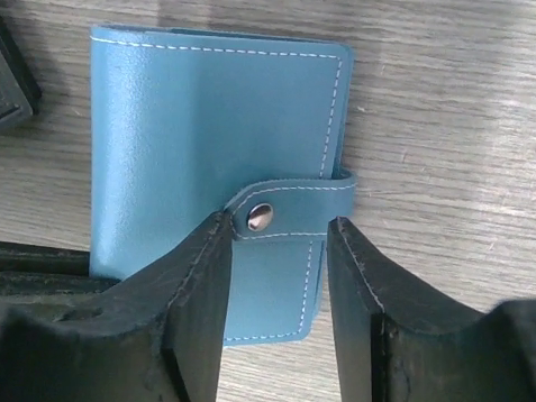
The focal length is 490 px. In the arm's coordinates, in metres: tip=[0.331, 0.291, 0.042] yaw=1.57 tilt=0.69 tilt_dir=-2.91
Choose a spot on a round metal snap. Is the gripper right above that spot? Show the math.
Round metal snap: pixel (261, 212)
Going straight down, the gripper lands at: (280, 225)
Error right in the picture ≈ -0.005 m
Error up in the picture ≈ 0.005 m
Picture right, in the arm's axes = (cos(yaw), sin(yaw)) = (cos(1.57), sin(1.57)) = (0.001, 1.000)
Picture up, in the arm's axes = (-sin(yaw), cos(yaw)) = (-1.000, 0.001)
Move = error right × picture right + error up × picture up = -0.005 × (0.001, 1.000) + 0.005 × (-1.000, 0.001) = (-0.005, -0.005) m
Target = tip + move = (0.331, 0.291) + (-0.005, -0.005) = (0.326, 0.286) m
Distance to move = √((-0.005)² + (-0.005)²) = 0.007 m
Lined up (within 0.02 m)? 0.007 < 0.02, so yes
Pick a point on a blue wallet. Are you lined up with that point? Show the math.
Blue wallet: pixel (218, 103)
Going straight down, the gripper lands at: (280, 225)
Error right in the picture ≈ -0.016 m
Error up in the picture ≈ 0.038 m
Picture right, in the arm's axes = (cos(yaw), sin(yaw)) = (cos(1.57), sin(1.57)) = (0.001, 1.000)
Picture up, in the arm's axes = (-sin(yaw), cos(yaw)) = (-1.000, 0.001)
Move = error right × picture right + error up × picture up = -0.016 × (0.001, 1.000) + 0.038 × (-1.000, 0.001) = (-0.038, -0.016) m
Target = tip + move = (0.331, 0.291) + (-0.038, -0.016) = (0.293, 0.275) m
Distance to move = √((-0.038)² + (-0.016)²) = 0.041 m
Lined up (within 0.02 m)? 0.041 ≥ 0.02, so no
